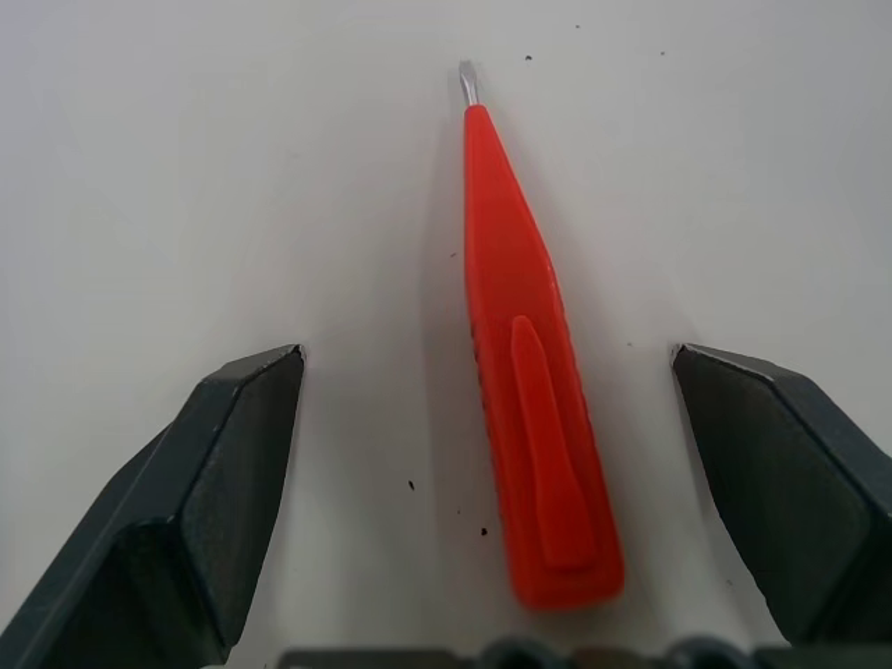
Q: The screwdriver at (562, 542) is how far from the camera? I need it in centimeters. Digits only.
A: 8.0
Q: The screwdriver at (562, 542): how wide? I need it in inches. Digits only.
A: 0.6
